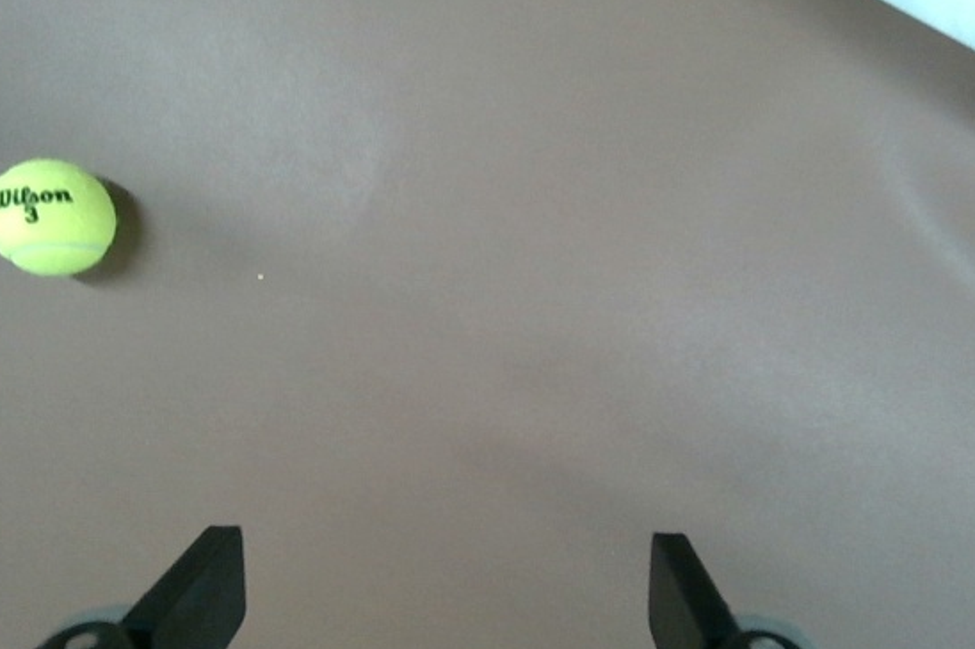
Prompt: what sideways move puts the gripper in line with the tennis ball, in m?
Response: 0.241 m left.

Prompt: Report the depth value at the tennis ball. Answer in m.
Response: 0.389 m.

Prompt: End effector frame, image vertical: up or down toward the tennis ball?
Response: Up.

